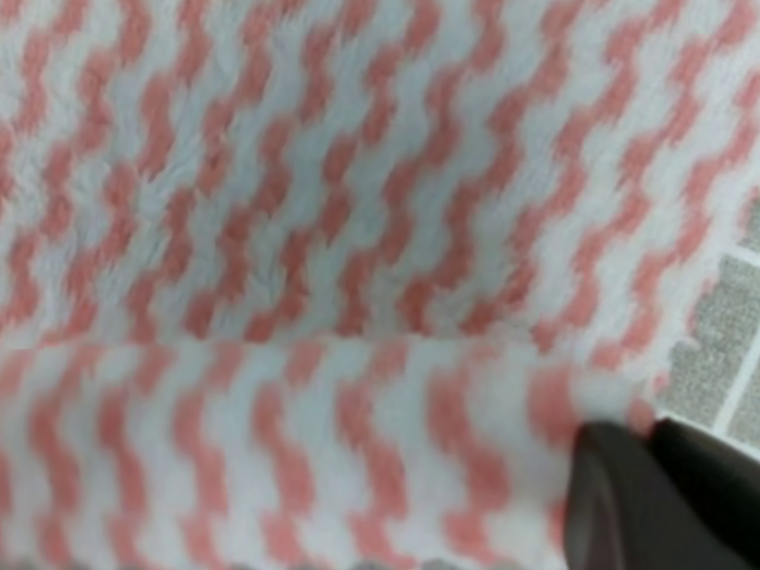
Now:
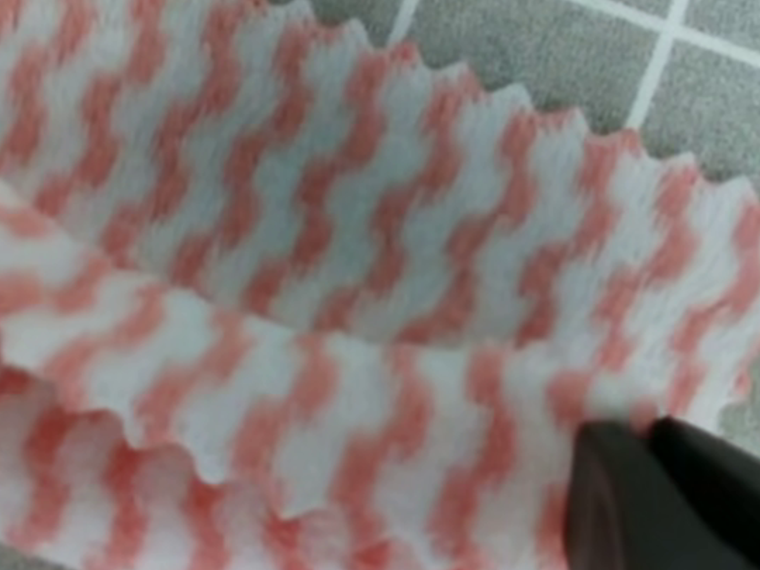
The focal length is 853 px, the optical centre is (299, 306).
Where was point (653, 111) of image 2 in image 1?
out of view
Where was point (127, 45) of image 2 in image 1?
out of view
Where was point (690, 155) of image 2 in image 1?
out of view
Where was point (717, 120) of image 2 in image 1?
out of view
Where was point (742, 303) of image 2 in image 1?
out of view
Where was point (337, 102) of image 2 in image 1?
out of view
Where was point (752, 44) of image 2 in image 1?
out of view
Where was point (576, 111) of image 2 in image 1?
out of view
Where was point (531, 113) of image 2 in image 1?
out of view
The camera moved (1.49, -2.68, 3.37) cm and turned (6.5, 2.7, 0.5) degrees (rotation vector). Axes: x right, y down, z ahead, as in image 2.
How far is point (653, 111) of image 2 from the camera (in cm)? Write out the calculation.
In image 1: out of view, so can't triangulate
Depth ≈ 15.5 cm
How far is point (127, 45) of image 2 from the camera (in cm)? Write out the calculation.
In image 1: out of view, so can't triangulate
Depth ≈ 16.3 cm
